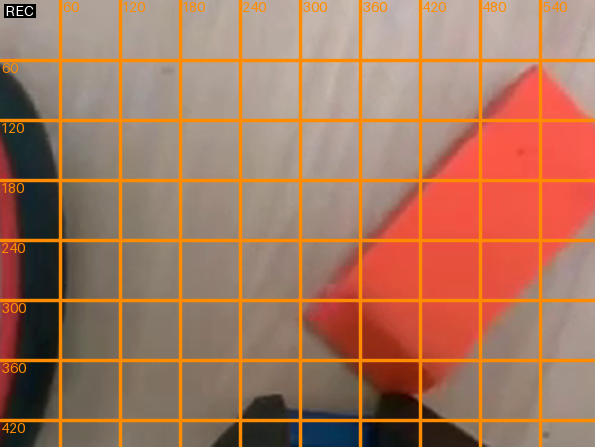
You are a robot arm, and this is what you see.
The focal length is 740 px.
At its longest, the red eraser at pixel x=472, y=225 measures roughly 5 centimeters.
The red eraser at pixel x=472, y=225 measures 2 centimeters across.
